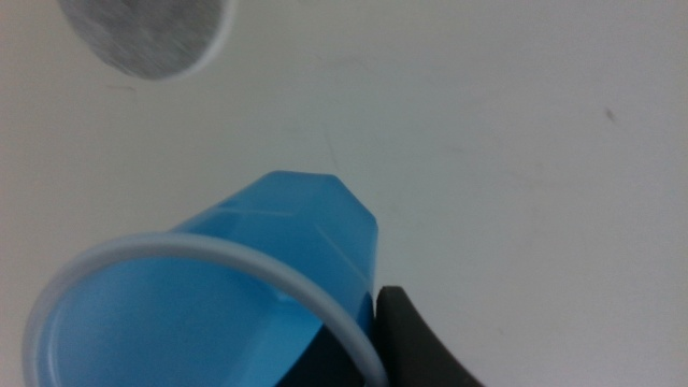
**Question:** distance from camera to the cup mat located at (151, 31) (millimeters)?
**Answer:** Depth: 257 millimeters.

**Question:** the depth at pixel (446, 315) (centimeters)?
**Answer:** Approximately 25.1 centimeters.

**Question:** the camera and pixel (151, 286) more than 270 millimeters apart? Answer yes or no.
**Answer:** No

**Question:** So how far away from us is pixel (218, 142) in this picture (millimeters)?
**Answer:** Approximately 262 millimeters.

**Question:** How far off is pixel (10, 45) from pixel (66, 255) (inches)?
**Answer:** 4.9 inches or so.

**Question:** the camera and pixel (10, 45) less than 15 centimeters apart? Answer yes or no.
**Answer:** No

